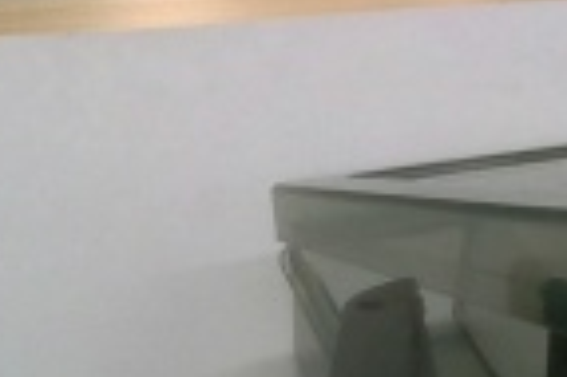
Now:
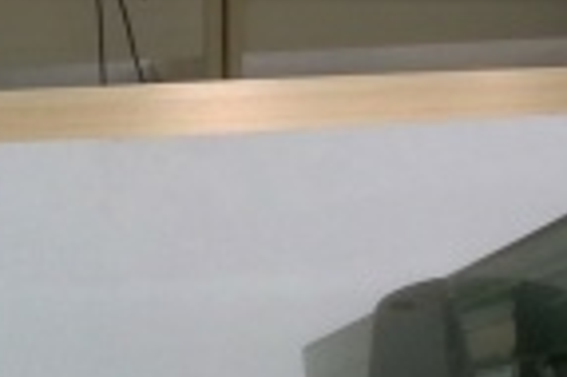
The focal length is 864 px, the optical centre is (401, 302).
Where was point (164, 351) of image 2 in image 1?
[132, 221]
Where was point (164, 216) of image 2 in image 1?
[123, 101]
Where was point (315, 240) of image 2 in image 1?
[275, 119]
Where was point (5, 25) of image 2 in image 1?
out of view
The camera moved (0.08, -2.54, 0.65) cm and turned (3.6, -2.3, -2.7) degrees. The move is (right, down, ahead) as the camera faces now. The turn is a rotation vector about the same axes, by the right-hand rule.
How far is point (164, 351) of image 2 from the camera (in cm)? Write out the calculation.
Same point in image 1: (132, 221)
Lens distortion: small
Without the rotation = (132, 221) rotated by (-3.6, 2.3, 2.7) degrees = (173, 265)
Disparity in y = 265 - 351 = -86 px
Pixels from centre = 265 - 302 = -37 px
Depth = (focal length × move down - pixels from centre × move ahead) / disparity = (864 × (-2.54) - (-37) × 0.65) / (-86) = (-2194.56 - (-24.05)) / (-86) = -2170.51 / (-86) = 25.2 cm
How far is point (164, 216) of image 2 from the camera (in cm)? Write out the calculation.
Same point in image 1: (123, 101)
Lens distortion: small
Without the rotation = (123, 101) rotated by (-3.6, 2.3, 2.7) degrees = (172, 148)
Disparity in y = 148 - 216 = -68 px
Pixels from centre = 148 - 302 = -154 px
Depth = (focal length × move down - pixels from centre × move ahead) / disparity = (864 × (-2.54) - (-154) × 0.65) / (-68) = (-2194.56 - (-100.1)) / (-68) = -2094.46 / (-68) = 30.8 cm
